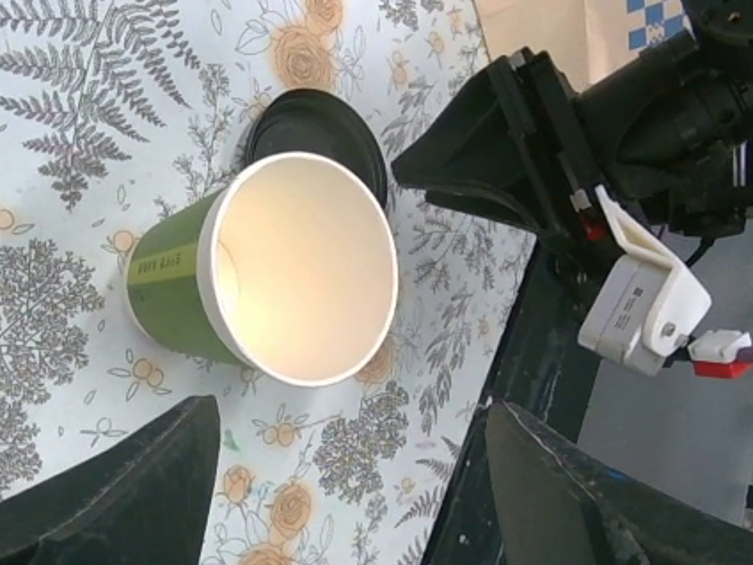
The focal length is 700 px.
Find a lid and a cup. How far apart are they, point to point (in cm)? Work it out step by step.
Lid: pixel (308, 119), depth ≈ 39.7 cm
Cup: pixel (269, 276), depth ≈ 33.5 cm
Offset across the image ≈ 9.5 cm
Depth offset = 39.7 − 33.5 = 6.2 cm
Distance = √(offset across the image² + depth offset²) = √(9.5² + 6.2²) = 11.3 cm
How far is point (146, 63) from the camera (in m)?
0.34
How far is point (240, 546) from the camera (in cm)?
36.8
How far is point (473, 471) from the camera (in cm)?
49.9
